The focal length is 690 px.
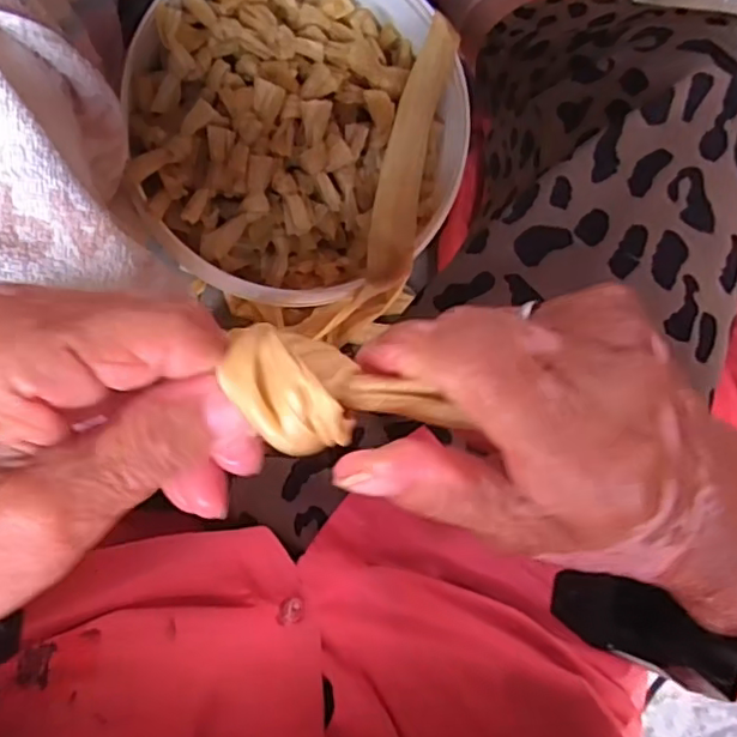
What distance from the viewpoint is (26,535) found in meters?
0.14

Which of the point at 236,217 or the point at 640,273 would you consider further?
the point at 236,217

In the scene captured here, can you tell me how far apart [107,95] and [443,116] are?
0.28 metres

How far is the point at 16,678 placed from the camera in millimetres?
247

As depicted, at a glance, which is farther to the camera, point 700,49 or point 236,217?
point 236,217

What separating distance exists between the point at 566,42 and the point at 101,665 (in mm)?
463

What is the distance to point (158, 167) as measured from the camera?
478 mm

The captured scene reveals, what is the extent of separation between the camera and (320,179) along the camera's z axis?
0.52m

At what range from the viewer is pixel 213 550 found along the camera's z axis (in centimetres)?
28.4

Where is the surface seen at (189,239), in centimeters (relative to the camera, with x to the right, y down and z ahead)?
(-13.9, -10.1, 52.6)

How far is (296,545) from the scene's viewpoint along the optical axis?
0.32 metres

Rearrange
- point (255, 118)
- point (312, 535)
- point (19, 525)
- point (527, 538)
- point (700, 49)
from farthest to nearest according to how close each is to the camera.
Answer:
point (255, 118)
point (700, 49)
point (312, 535)
point (527, 538)
point (19, 525)

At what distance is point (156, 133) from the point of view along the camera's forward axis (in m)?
0.48

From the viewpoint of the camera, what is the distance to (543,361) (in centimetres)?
16.9

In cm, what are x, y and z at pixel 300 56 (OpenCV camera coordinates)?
(-5.4, -24.4, 53.6)

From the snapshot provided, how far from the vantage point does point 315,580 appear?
11.00 inches

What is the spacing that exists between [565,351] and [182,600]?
0.598 ft

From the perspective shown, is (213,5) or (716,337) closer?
(716,337)

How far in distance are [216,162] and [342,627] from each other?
0.35m

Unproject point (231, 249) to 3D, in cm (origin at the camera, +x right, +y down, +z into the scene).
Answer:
(-10.7, -9.3, 53.1)

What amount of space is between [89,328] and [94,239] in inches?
7.71

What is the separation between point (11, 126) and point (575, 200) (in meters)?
0.27

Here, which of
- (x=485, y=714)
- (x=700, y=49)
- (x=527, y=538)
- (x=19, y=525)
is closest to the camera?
(x=19, y=525)
